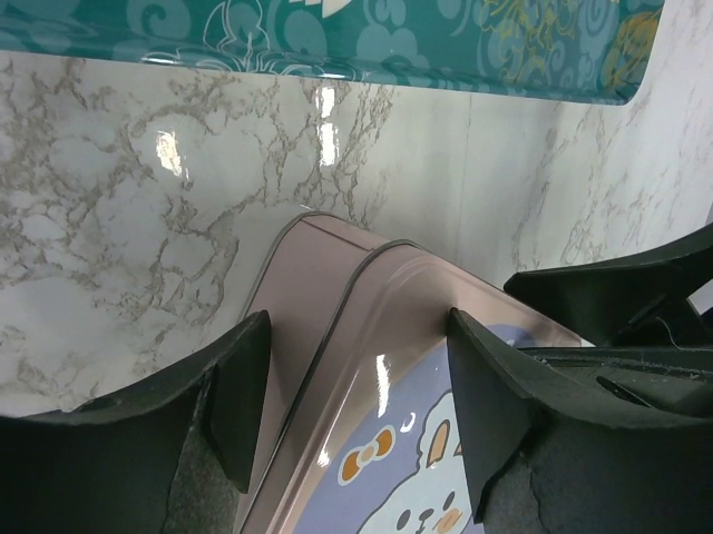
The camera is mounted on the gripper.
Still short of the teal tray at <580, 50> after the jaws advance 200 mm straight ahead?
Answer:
No
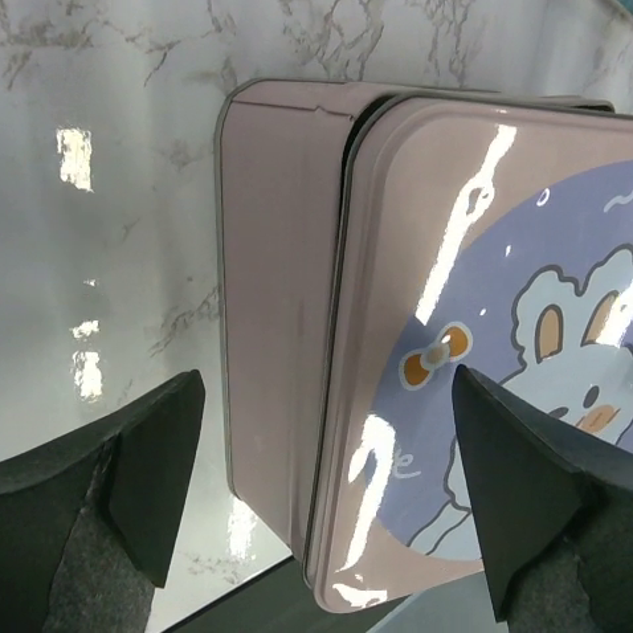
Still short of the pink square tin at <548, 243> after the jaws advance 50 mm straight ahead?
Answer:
No
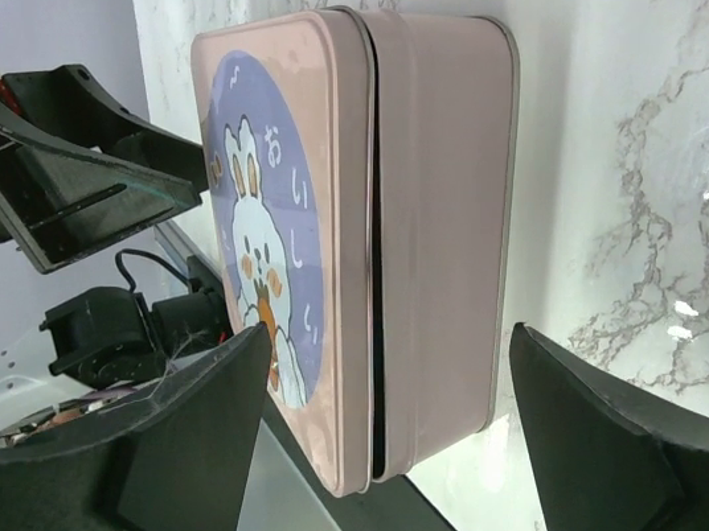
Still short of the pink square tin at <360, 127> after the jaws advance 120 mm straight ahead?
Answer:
No
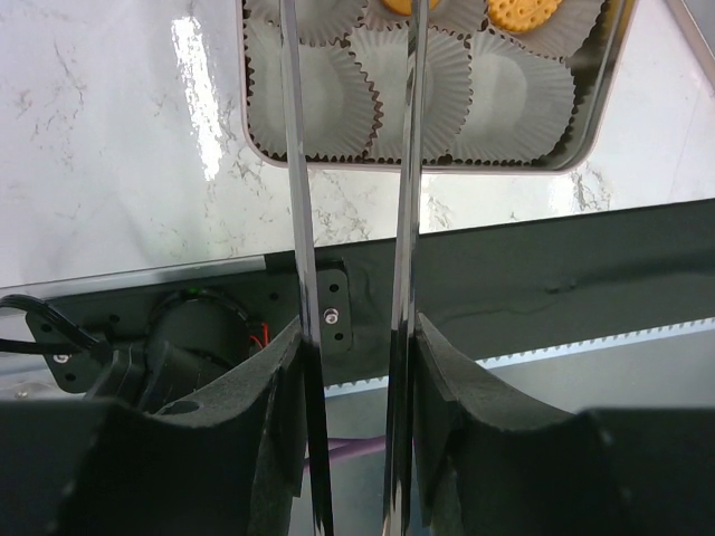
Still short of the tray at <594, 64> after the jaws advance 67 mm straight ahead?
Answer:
Yes
